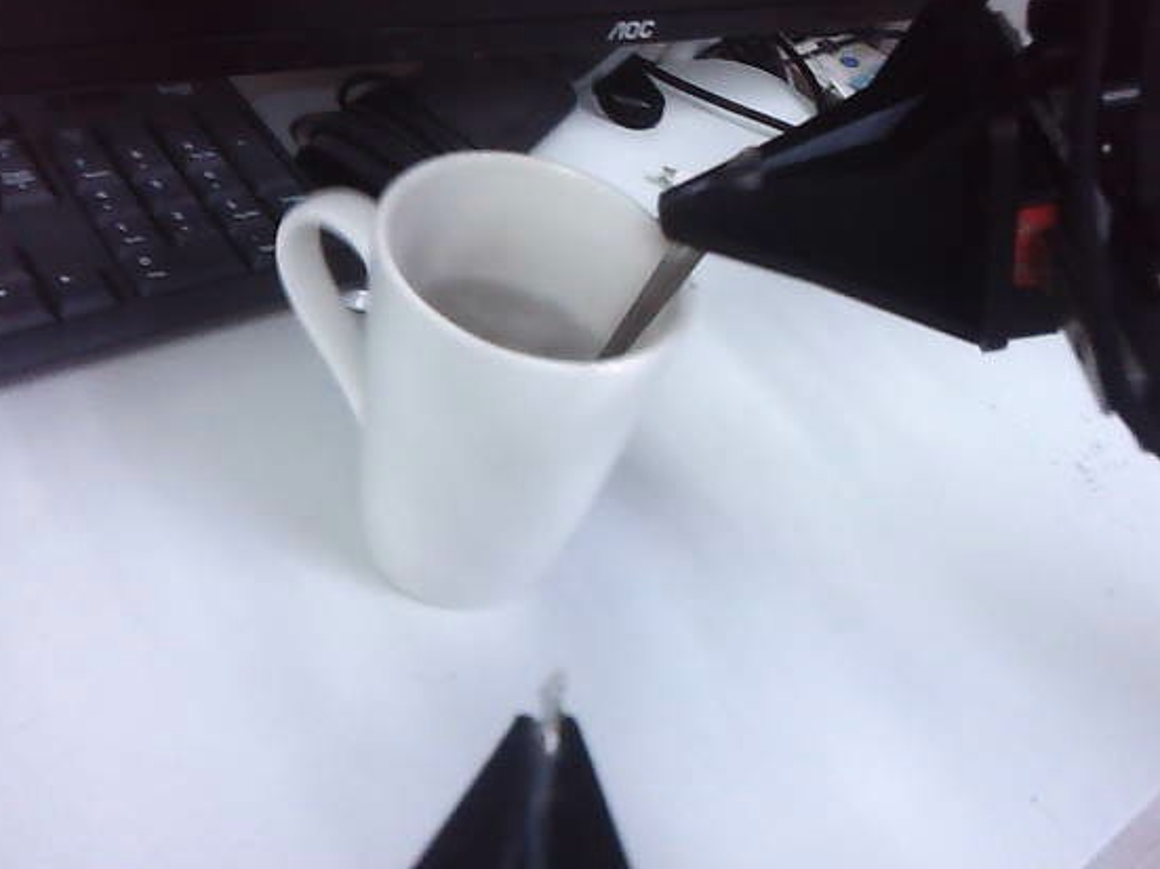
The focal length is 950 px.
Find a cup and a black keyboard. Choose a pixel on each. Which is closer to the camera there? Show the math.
Cup: at (506, 259), depth: about 28.4 cm
Black keyboard: at (116, 215), depth: about 33.9 cm
Comparison: 28.4 < 33.9
Answer: cup
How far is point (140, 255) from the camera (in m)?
0.329
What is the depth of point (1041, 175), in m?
0.192
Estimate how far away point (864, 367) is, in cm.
45.3
